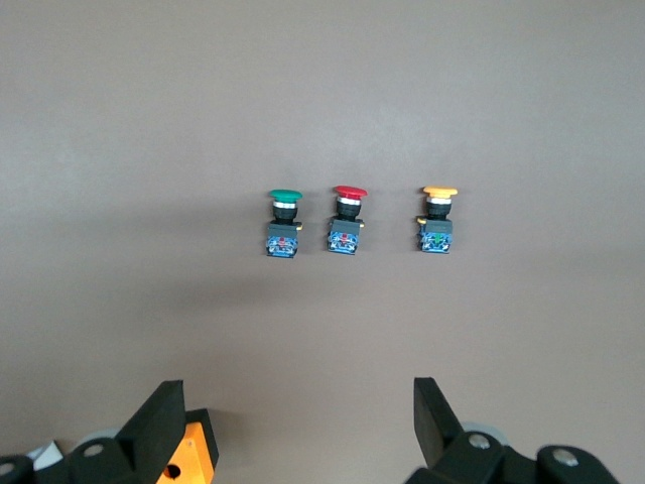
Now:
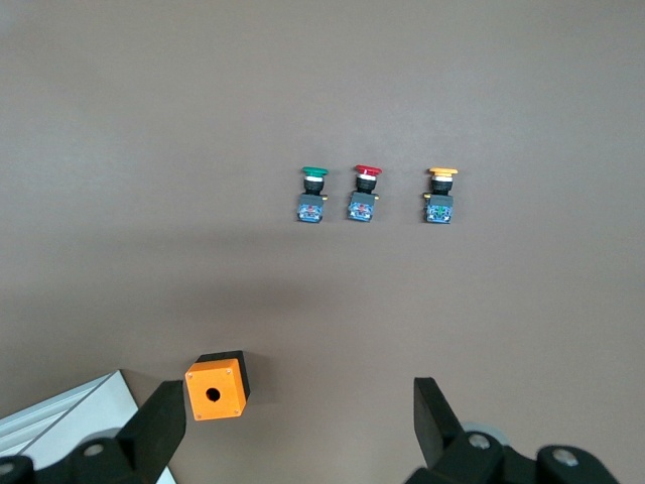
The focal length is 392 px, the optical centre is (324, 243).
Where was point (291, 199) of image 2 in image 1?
[258, 228]
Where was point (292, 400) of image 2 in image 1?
[269, 462]
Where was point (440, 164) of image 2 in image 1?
[436, 182]
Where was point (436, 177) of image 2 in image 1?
[432, 199]
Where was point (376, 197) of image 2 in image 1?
[361, 224]
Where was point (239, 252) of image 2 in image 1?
[197, 294]
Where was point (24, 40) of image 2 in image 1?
out of view
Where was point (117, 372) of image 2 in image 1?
[52, 443]
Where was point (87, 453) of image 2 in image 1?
on the gripper
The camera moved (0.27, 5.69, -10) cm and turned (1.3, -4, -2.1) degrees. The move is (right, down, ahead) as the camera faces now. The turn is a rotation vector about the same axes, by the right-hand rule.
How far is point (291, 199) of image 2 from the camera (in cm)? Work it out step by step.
Match in image 1: (258, 228)
Lens distortion: small
With the camera's turn undone = (258, 228) rotated by (-1.3, 4, 2.1) degrees = (286, 235)
Parallax in y = 235 - 199 = 36 px
Pixels from centre = 235 - 243 = -8 px
Depth = (focal length * move down - pixels from centre * move ahead) / parallax = (392 * 5.69 - (-8) * (-10)) / 36 = (2230.48 - 80) / 36 = 2150.48 / 36 = 59.7 cm
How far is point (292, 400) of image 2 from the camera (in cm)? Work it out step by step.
Match in image 1: (269, 462)
Lens distortion: small
With the camera's turn undone = (269, 462) rotated by (-1.3, 4, 2.1) degrees = (288, 470)
Parallax in y = 470 - 400 = 70 px
Pixels from centre = 470 - 243 = 227 px
Depth = (focal length * move down - pixels from centre * move ahead) / parallax = (392 * 5.69 - 227 * (-10)) / 70 = (2230.48 - (-2270)) / 70 = 4500.48 / 70 = 64.3 cm
